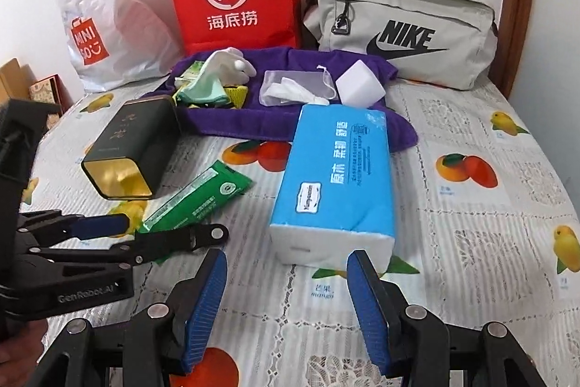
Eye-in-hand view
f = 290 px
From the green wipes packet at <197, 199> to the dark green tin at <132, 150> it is 3.3 inches.
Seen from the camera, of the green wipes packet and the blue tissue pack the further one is the green wipes packet.
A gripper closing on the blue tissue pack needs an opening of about 3.3 inches.
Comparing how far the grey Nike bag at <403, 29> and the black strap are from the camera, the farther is the grey Nike bag.
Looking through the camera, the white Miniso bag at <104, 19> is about 14.8 inches away.
